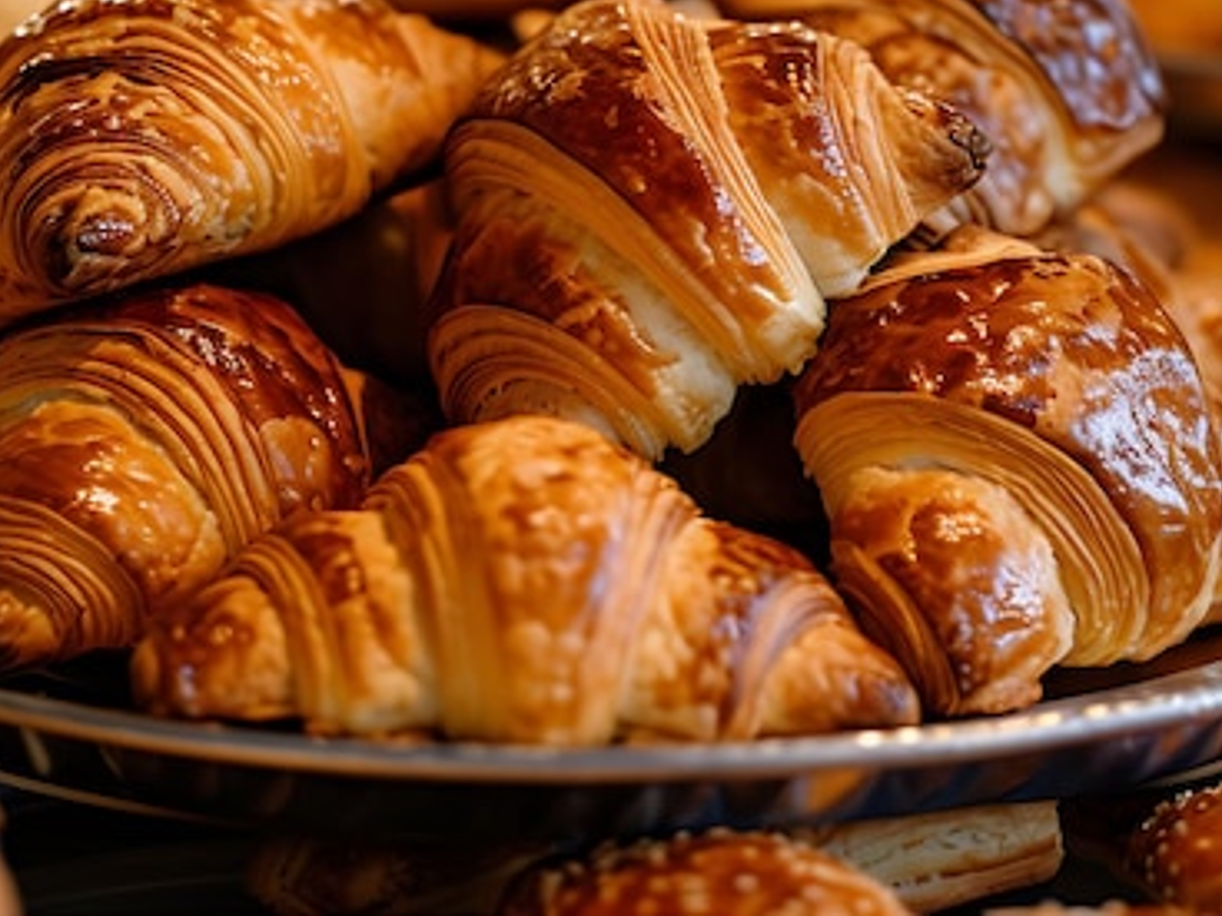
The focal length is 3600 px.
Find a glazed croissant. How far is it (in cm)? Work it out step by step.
Position in the image: (523, 609)
Edges: (171, 609), (848, 615)
Size in pixels = √((848 - 171)² + (615 - 609)²) = 677 px
True size ≈ 12.1 cm
Depth = focal length × true size / size in pixels = 3600 × 12.1 / 677 = 64.3 cm
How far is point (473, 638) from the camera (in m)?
0.639
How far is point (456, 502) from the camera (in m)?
0.650
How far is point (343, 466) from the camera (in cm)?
70.8
